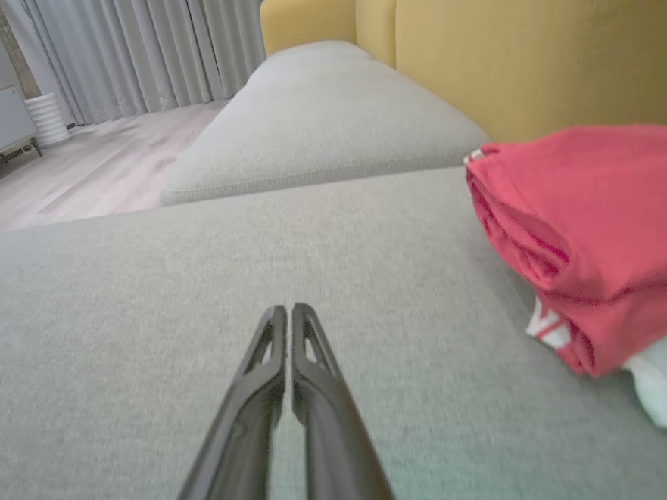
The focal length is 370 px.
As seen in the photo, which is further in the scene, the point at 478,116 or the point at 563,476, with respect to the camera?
the point at 478,116

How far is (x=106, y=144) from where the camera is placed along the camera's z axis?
2.57 meters

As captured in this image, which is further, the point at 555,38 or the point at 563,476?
the point at 555,38

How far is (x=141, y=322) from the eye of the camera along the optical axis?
0.712ft

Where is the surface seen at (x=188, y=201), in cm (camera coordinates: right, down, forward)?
(-22.8, -7.7, 57.7)

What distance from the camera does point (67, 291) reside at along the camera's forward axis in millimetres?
257

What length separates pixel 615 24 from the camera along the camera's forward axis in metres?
0.46

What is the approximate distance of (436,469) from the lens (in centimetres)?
14.0

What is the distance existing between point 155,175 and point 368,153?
1537mm

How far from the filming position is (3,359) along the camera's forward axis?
0.658 ft

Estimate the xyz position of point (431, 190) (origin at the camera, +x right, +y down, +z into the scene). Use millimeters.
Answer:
(85, -51, 351)

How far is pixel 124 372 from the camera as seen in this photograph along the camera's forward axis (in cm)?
18.5

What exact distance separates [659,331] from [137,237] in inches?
14.07

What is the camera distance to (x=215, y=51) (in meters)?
3.29

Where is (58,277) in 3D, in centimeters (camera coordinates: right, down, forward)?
(-22.5, 2.1, 27.8)

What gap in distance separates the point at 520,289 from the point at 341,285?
0.323 ft

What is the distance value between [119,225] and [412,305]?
316 mm

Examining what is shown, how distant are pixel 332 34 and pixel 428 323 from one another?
2.71 metres

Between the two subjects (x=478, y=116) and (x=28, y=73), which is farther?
(x=28, y=73)

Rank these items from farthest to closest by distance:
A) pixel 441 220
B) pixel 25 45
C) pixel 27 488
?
1. pixel 25 45
2. pixel 441 220
3. pixel 27 488

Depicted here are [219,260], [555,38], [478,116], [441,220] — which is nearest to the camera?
[219,260]

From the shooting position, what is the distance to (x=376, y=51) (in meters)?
1.69

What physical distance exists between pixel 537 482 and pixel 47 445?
0.693 ft
